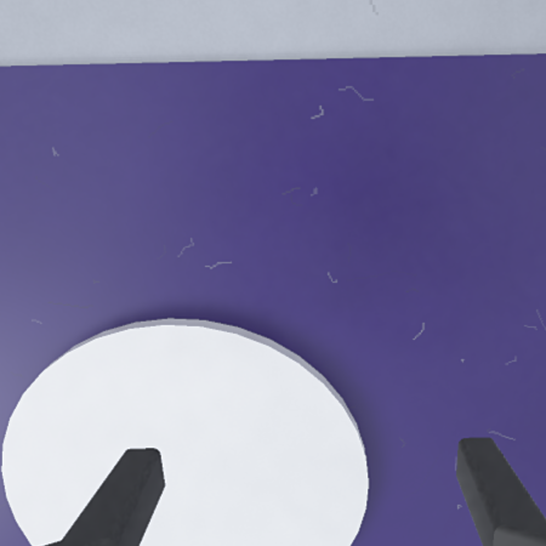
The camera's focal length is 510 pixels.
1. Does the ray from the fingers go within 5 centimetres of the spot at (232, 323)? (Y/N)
Y.
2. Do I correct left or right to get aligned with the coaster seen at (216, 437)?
Left.
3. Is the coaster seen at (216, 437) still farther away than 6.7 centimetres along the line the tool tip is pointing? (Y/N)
N.
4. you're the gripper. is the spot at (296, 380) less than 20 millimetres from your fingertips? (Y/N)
N.
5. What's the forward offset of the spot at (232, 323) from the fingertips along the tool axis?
36 millimetres.
